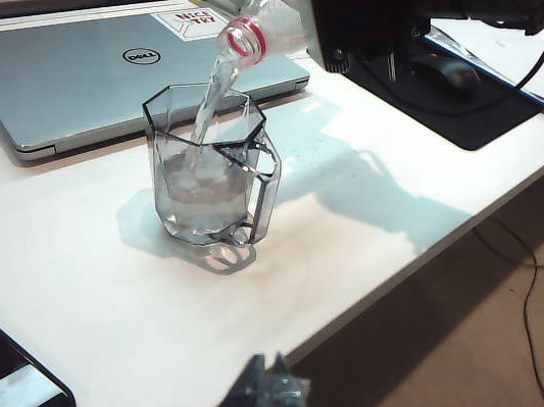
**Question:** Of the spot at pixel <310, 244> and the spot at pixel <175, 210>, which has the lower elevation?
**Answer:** It's the spot at pixel <310, 244>.

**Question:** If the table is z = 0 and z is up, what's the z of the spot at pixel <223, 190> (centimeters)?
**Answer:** It's 6.1 centimetres up.

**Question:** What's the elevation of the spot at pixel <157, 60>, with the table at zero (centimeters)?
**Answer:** Its height is 2.2 centimetres.

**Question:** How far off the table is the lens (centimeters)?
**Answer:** It's 27.6 centimetres up.

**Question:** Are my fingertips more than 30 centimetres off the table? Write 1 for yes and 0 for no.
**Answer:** 0

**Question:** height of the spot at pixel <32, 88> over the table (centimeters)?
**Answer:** It's 2.2 centimetres up.

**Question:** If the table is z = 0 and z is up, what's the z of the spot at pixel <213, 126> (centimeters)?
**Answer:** Its height is 7.2 centimetres.

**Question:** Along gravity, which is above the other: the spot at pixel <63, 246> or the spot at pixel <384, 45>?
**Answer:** It's the spot at pixel <384, 45>.

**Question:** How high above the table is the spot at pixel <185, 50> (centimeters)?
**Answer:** Its height is 2.2 centimetres.

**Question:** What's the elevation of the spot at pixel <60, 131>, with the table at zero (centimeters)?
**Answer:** Its height is 2.2 centimetres.

